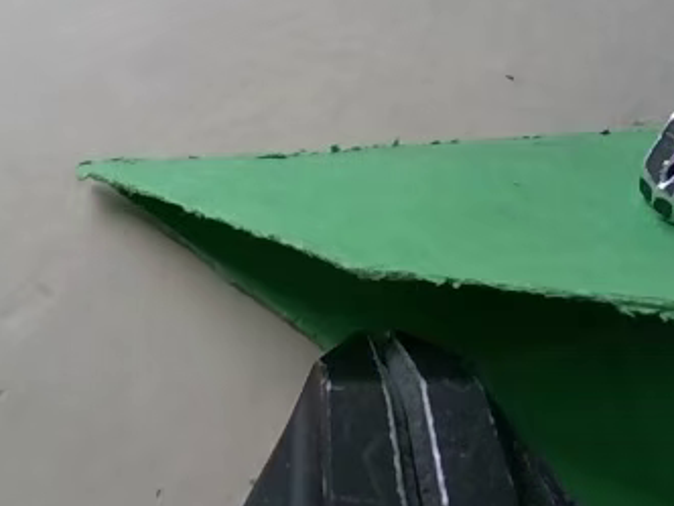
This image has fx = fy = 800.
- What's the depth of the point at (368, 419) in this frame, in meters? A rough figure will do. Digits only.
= 0.07
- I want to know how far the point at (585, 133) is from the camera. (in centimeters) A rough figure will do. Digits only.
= 14
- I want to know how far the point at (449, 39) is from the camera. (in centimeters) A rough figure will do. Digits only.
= 14
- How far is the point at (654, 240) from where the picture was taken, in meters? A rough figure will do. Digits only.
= 0.10
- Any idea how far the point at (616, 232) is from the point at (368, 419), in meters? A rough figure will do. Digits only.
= 0.05
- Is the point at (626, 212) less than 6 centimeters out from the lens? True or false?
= false
